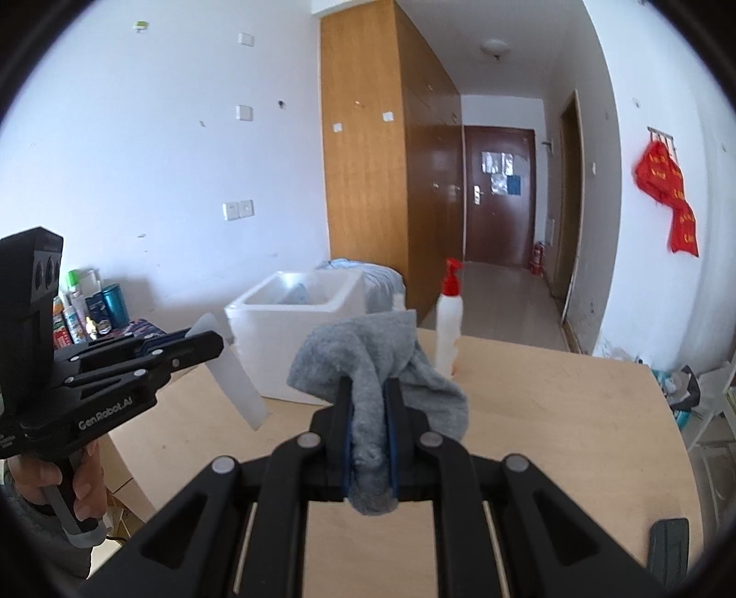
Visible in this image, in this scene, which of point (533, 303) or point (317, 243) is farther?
point (533, 303)

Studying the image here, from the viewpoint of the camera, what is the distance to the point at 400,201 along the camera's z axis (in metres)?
1.62

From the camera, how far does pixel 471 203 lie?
3591mm

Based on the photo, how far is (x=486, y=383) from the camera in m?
0.43

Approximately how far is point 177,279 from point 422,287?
1.70 meters

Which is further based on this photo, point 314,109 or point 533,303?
point 533,303

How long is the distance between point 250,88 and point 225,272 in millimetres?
1008

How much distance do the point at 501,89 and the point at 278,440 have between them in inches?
165.71

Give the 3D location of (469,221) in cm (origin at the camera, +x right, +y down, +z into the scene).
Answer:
(144.3, -131.5, 370.4)

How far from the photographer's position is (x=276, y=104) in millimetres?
1222

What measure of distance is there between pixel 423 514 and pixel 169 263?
47.59 inches

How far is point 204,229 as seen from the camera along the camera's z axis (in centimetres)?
107.0

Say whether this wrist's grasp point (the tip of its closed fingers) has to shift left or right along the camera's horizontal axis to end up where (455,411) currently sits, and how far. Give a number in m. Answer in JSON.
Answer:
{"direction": "right", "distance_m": 0.042}

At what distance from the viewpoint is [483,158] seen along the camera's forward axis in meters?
3.23

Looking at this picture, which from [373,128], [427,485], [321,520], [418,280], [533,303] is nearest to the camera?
[427,485]

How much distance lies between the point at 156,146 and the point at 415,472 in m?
1.31

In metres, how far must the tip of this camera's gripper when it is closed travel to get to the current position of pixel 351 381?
0.02

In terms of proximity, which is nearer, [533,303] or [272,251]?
[272,251]

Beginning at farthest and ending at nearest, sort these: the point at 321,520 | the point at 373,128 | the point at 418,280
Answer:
1. the point at 418,280
2. the point at 373,128
3. the point at 321,520

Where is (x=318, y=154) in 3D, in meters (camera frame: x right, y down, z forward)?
(-0.337, -1.067, 1.657)

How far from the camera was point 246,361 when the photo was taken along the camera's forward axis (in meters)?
0.40

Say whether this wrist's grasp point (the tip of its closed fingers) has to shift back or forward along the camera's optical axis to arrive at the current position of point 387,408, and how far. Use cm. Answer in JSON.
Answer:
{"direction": "back", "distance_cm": 2.9}

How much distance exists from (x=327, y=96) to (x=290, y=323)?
188.0cm

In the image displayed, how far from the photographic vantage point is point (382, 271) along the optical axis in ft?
5.76

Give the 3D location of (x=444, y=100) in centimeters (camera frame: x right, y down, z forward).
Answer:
(75.5, -213.4, 216.6)

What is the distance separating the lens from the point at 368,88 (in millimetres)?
1364

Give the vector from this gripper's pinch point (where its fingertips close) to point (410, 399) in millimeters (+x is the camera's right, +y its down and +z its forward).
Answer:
(19, 6, 5)
